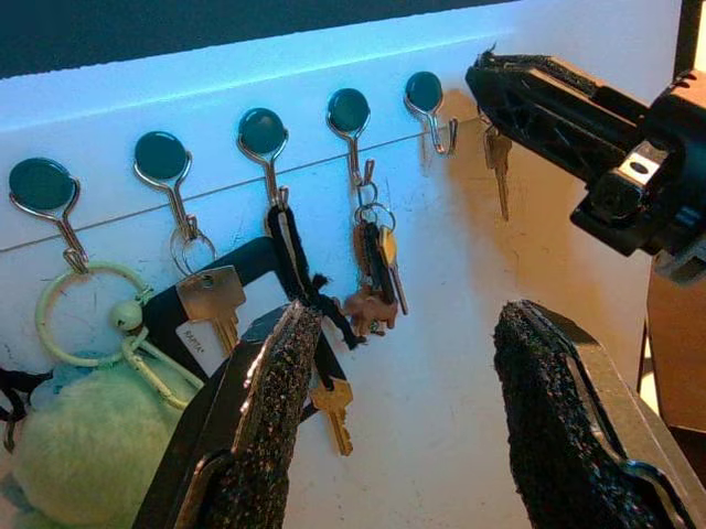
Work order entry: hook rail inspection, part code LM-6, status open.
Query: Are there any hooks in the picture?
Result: Yes, there is a row of hooks on the white surface.
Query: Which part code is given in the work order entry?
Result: LM-6
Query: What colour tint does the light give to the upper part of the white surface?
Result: A bluish tint
Query: does the point located at x=388, y=245 exceed 10 centimetres in distance from the camera
(Y/N)
Result: Y
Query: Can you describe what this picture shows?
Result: Dark gripper jaws are in front of a white surface with a row of round green-topped hooks, most of them holding keys or keyrings, with a fluffy pale green item at the lower left and another black gripper at the upper right.
